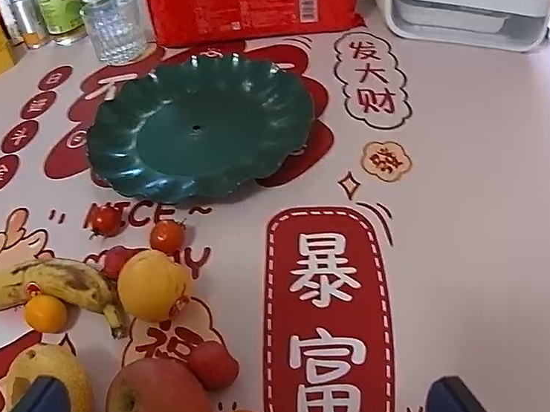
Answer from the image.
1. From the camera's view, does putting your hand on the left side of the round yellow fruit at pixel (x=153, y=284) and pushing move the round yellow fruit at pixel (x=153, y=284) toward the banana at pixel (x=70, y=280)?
No
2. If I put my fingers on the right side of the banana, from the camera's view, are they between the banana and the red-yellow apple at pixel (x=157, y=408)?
Yes
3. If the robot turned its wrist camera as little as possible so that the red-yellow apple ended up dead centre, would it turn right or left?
Left
